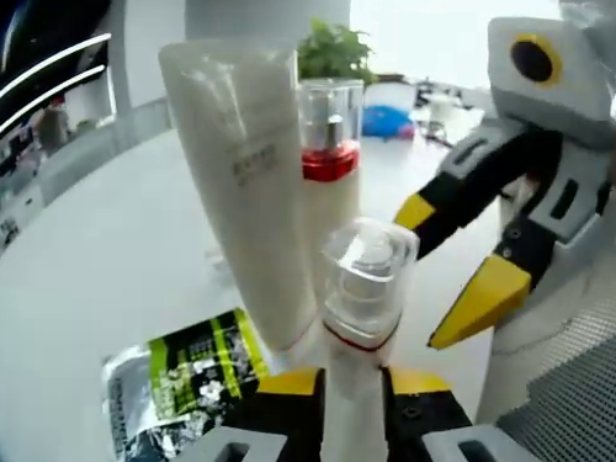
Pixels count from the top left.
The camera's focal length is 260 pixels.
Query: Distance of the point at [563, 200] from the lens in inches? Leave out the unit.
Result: 2.8
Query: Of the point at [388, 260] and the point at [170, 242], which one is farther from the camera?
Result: point at [170, 242]
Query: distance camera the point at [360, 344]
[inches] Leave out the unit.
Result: 3.2
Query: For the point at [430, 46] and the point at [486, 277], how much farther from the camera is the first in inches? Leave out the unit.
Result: 54.8
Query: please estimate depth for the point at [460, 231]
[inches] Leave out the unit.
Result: 10.8
